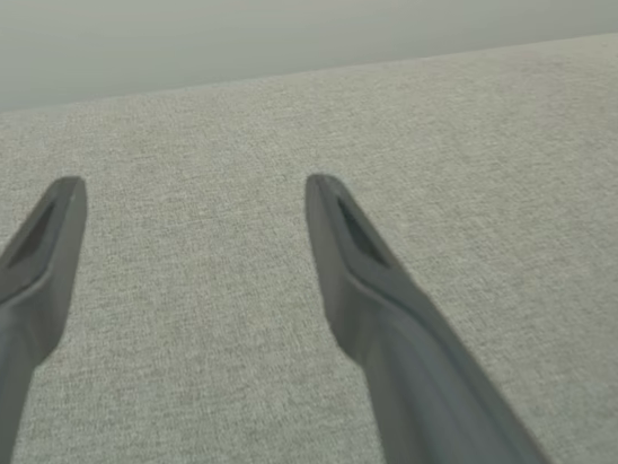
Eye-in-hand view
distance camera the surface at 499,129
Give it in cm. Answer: 34.6 centimeters
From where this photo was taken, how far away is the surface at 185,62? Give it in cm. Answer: 60.2 centimeters
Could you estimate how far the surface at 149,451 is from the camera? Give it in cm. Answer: 18.0 centimeters
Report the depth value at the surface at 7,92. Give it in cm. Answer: 55.0 centimeters
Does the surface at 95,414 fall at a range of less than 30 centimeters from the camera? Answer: yes
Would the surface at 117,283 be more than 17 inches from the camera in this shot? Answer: no
